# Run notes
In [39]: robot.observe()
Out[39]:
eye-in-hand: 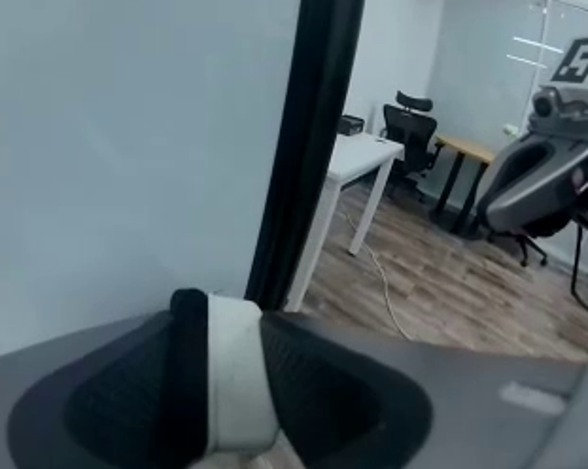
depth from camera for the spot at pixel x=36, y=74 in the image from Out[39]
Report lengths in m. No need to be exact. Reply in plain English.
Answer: Approximately 0.04 m.
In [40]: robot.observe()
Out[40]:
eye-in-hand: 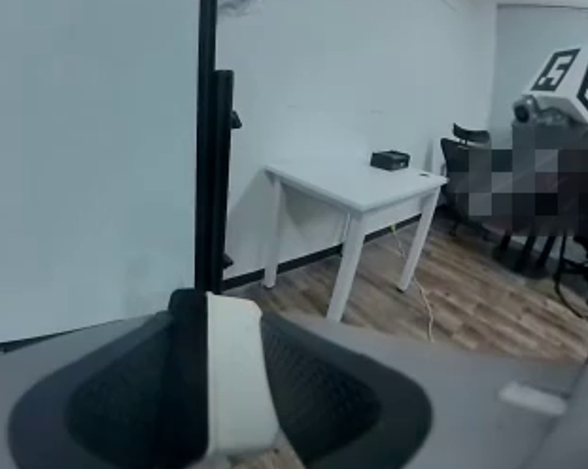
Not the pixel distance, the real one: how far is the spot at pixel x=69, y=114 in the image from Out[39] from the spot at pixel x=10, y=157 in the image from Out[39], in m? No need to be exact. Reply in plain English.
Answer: It's about 0.02 m.
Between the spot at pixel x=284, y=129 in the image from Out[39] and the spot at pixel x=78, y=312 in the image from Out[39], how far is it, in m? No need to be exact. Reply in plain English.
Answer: approx 0.12 m
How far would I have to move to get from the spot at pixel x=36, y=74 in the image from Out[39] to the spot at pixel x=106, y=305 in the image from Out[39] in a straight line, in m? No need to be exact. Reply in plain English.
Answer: Approximately 0.09 m.
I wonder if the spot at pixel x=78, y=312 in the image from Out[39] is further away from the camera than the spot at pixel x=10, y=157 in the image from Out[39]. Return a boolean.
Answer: True
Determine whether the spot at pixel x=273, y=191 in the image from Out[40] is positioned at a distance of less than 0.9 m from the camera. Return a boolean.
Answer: False
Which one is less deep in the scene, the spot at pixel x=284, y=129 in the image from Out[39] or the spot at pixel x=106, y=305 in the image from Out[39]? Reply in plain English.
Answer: Should be the spot at pixel x=106, y=305 in the image from Out[39].
